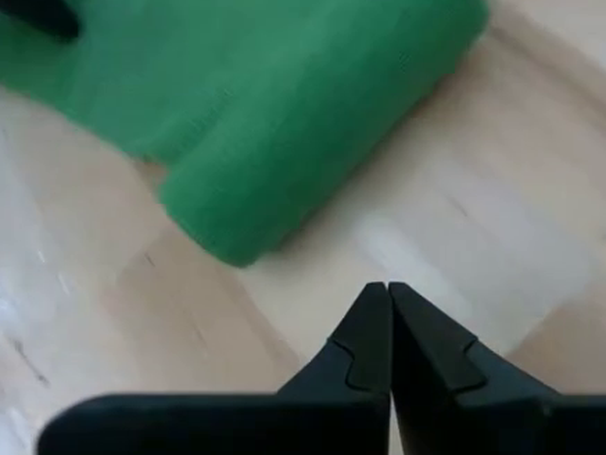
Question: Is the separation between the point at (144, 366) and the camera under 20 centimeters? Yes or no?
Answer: yes

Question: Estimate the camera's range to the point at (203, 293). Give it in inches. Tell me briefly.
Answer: In this image, the depth of the point at (203, 293) is roughly 6.2 inches.

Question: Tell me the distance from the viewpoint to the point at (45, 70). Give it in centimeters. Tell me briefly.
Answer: From the lens, the point at (45, 70) is about 21.9 centimeters away.

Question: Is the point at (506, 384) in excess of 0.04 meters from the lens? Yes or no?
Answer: yes

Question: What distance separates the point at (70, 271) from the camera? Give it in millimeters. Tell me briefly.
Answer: The estimated depth of the point at (70, 271) from the camera is 182 millimeters.

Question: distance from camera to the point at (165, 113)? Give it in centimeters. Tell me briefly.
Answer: The point at (165, 113) has a depth from the camera of 17.6 centimeters.

